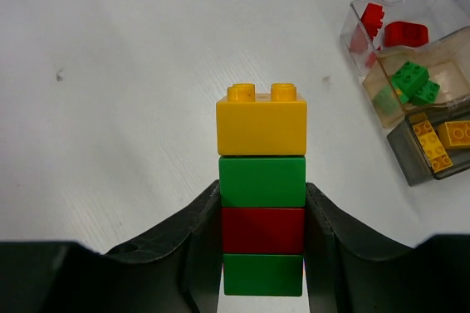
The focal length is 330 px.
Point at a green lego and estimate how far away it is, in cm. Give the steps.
Position in the image: (410, 77)
Edges: (400, 88), (422, 66)
Apparent size = sqrt((422 - 400)**2 + (88 - 66)**2) = 31 px
Physical size ~ 3.7 cm
Depth = focal length * physical size / apparent size = 330 * 3.7 / 31 = 39.4 cm
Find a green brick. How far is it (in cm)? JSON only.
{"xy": [250, 274], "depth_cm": 12.8}
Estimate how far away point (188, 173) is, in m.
0.396
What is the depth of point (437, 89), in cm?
42.4
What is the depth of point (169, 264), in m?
0.063
